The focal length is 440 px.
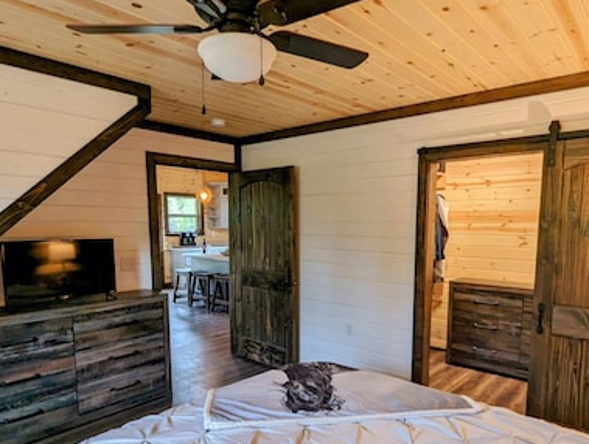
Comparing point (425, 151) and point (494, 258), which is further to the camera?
point (494, 258)

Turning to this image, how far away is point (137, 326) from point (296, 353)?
169cm

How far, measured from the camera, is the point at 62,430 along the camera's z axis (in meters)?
3.10

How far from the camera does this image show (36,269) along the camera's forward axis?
320cm

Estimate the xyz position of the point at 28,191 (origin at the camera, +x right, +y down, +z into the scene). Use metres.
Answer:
(-1.57, -0.16, 2.73)

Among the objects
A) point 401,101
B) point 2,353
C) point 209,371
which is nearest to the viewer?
point 2,353

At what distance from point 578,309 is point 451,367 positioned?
6.45 feet

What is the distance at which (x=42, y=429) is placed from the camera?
3.00 m

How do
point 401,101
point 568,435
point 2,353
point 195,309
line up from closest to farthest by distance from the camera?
point 568,435
point 2,353
point 401,101
point 195,309

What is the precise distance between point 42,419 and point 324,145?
323cm

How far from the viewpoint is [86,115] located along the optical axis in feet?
9.92

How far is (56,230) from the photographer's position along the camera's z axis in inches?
142

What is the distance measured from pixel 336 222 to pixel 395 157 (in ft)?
2.78

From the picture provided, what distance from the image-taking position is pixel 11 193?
2678 mm

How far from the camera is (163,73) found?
119 inches

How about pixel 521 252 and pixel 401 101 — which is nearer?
pixel 401 101

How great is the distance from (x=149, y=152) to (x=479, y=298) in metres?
3.58

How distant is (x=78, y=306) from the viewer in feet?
10.5

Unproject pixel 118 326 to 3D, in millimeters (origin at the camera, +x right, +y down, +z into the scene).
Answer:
(-1347, 826, 3397)

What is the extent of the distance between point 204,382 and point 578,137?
3710 mm

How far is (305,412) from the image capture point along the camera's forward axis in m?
1.94

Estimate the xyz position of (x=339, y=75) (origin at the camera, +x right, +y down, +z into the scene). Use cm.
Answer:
(30, -94, 295)

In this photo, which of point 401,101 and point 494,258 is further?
point 494,258
